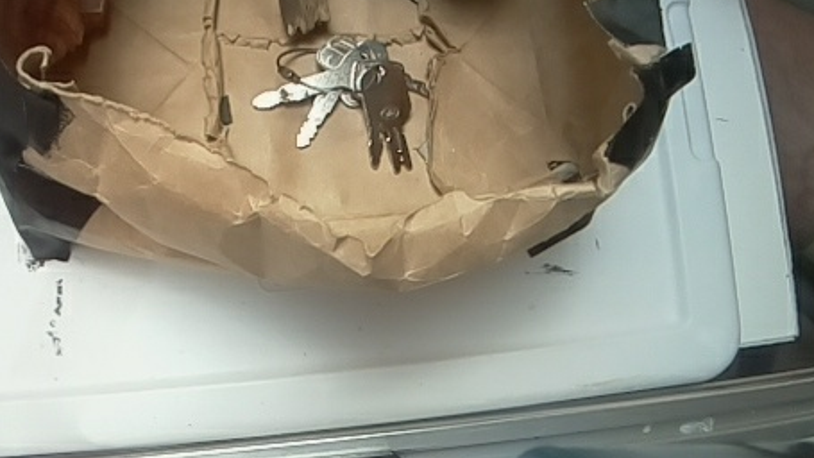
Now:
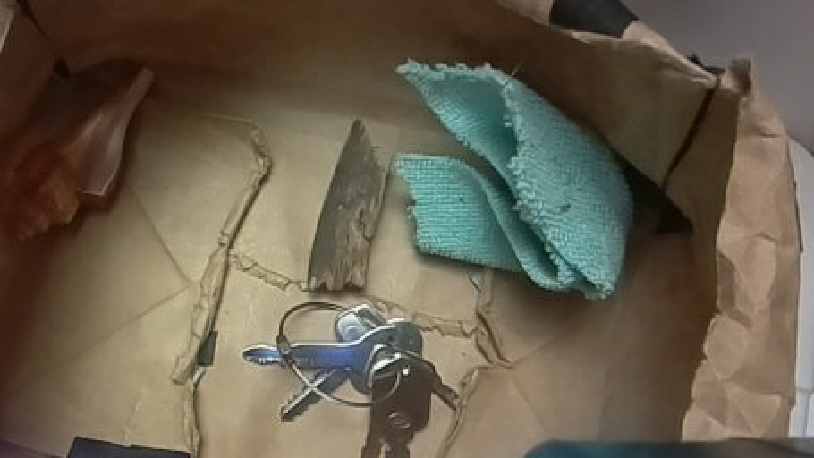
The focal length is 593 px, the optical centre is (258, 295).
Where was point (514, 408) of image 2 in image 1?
[472, 81]
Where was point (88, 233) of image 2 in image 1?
[95, 57]
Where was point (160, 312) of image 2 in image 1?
[176, 96]
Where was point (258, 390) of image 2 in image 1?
[274, 130]
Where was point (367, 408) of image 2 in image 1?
[363, 112]
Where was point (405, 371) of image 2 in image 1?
[382, 71]
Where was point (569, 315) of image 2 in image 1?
[490, 1]
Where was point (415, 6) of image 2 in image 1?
out of view
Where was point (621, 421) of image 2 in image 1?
[553, 62]
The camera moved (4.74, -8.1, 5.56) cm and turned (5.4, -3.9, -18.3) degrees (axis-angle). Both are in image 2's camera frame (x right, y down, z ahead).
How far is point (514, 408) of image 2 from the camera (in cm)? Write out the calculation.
In image 1: (472, 81)
Lens distortion: small
Corrected for the turn = (472, 81) rotated by (-5.4, 3.9, 18.3) degrees = (561, 220)
Disparity in y = 220 - 408 = -188 px
Pixels from centre = 220 - 295 = -75 px
Depth = (focal length · move down - pixels from centre · move ahead) / disparity = (593 · (-8.1) - (-75) · 5.56) / (-188) = (-4803.3 - (-417)) / (-188) = -4386.3 / (-188) = 23.3 cm
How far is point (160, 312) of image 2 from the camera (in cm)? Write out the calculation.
In image 1: (176, 96)
Lens distortion: small
Corrected for the turn = (176, 96) rotated by (-5.4, 3.9, 18.3) degrees = (274, 147)
Disparity in y = 147 - 312 = -165 px
Pixels from centre = 147 - 295 = -148 px
Depth = (focal length · move down - pixels from centre · move ahead) / disparity = (593 · (-8.1) - (-148) · 5.56) / (-165) = (-4803.3 - (-822.88)) / (-165) = -3980.42 / (-165) = 24.1 cm
